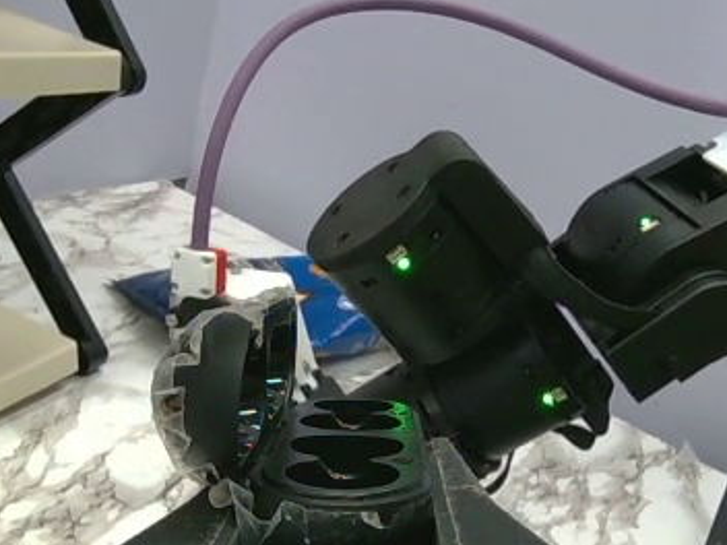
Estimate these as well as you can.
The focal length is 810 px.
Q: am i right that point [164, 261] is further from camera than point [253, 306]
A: yep
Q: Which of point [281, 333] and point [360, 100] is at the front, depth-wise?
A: point [281, 333]
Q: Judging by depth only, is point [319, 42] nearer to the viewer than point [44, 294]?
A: nope
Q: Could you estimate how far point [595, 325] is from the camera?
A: 28.9 centimeters
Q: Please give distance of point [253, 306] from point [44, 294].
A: 51.7 centimeters
